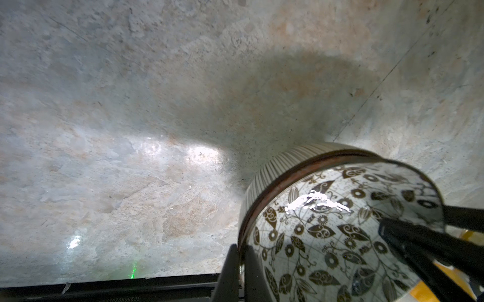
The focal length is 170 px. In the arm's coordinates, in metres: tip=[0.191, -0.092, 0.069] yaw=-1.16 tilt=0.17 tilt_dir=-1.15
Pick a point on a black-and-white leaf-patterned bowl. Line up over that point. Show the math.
Black-and-white leaf-patterned bowl: at (321, 194)
Where the gripper would land: (224, 180)
Error right in the picture ≈ 0.078 m
Error up in the picture ≈ -0.001 m
Picture right, in the arm's axes = (cos(yaw), sin(yaw)) = (cos(-1.16), sin(-1.16)) = (0.399, -0.917)
Picture up, in the arm's axes = (-sin(yaw), cos(yaw)) = (0.917, 0.399)
Move = error right · picture right + error up · picture up = 0.078 · (0.399, -0.917) + (-0.001) · (0.917, 0.399) = (0.030, -0.072) m
Target = tip + move = (0.191, -0.092) + (0.030, -0.072) = (0.221, -0.164) m
Length of the move = √(0.030² + (-0.072)²) = 0.078 m
Lined up before moving (within 0.02 m)? 0.078 ≥ 0.02, so no
